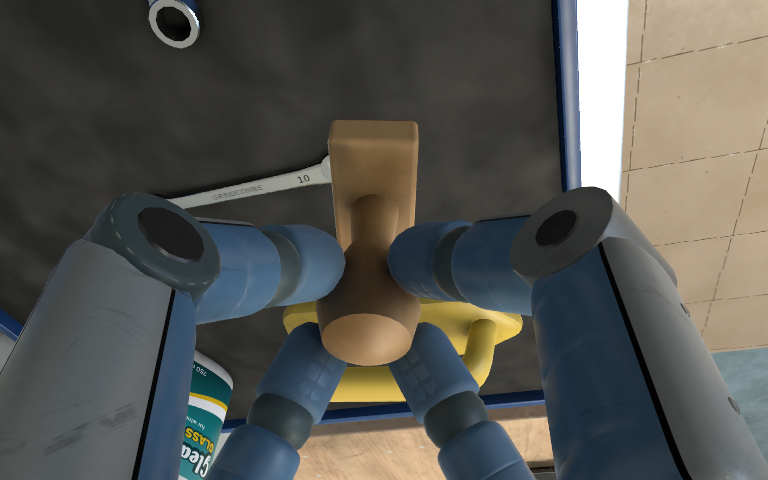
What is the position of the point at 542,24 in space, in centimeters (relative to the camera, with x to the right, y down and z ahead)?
(7.3, -10.0, 23.1)

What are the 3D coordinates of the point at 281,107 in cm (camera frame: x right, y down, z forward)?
(-5.5, -7.1, 26.8)

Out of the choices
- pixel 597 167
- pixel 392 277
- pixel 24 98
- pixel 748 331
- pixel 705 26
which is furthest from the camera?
pixel 748 331

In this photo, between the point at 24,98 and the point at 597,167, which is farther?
the point at 597,167

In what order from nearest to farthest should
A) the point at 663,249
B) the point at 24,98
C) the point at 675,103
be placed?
the point at 24,98 → the point at 675,103 → the point at 663,249

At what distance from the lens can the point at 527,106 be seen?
0.260m

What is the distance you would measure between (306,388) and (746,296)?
2.104m

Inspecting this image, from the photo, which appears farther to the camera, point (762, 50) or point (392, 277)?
point (762, 50)

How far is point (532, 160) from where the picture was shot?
28.3 cm

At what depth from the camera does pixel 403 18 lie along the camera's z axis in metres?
0.232

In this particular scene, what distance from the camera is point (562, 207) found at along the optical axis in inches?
3.61

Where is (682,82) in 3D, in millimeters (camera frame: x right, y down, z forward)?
(741, -391, 1243)

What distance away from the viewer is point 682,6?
1.120 m

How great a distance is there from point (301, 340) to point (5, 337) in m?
0.402

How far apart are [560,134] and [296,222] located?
0.553 ft

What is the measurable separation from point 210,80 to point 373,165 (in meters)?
0.137

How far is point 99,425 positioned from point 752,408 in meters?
2.949

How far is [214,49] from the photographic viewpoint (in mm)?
247

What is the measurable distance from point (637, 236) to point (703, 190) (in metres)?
1.655

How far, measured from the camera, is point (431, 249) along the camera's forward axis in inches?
4.91

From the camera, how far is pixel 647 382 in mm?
57

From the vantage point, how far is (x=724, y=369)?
6.906ft
